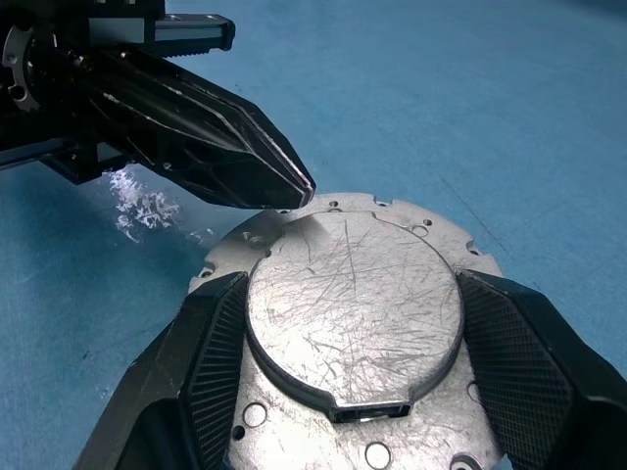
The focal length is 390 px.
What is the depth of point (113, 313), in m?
0.15
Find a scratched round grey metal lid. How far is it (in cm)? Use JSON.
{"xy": [356, 303], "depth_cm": 9.5}
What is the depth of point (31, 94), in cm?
10.5
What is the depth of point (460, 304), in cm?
9.4
